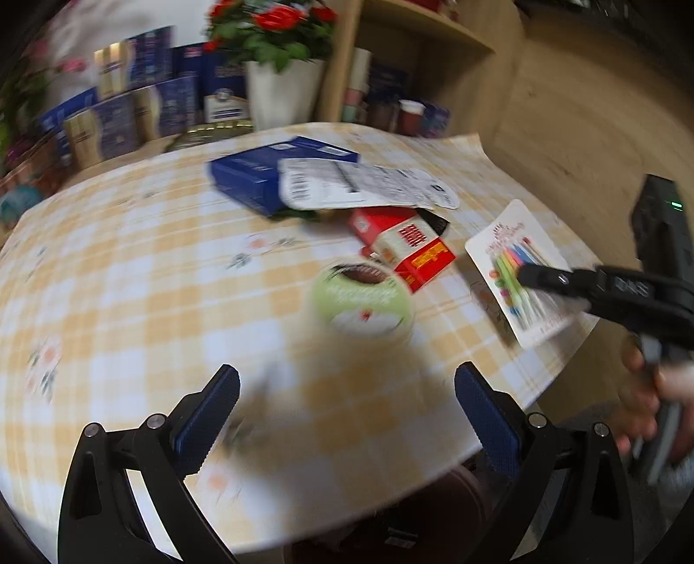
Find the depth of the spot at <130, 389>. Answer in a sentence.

The spot at <130, 389> sits 0.129 m from the camera.

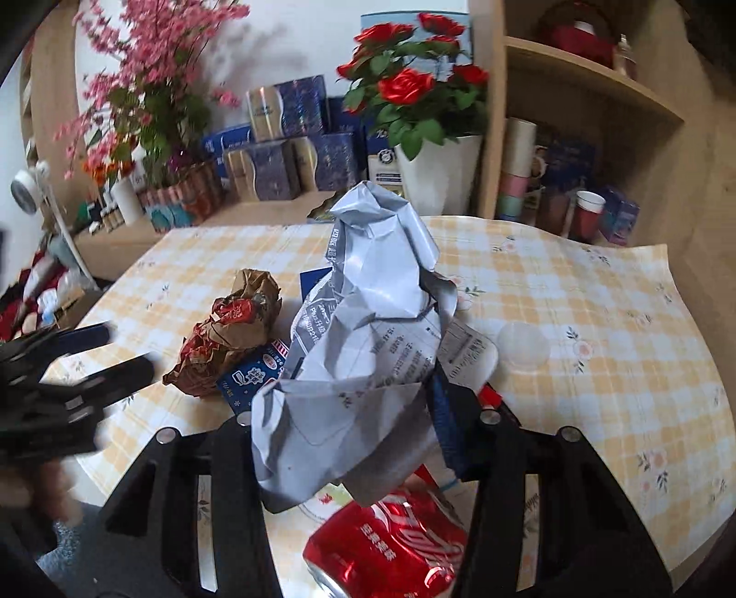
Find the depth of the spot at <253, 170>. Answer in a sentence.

The spot at <253, 170> sits 0.686 m from the camera.

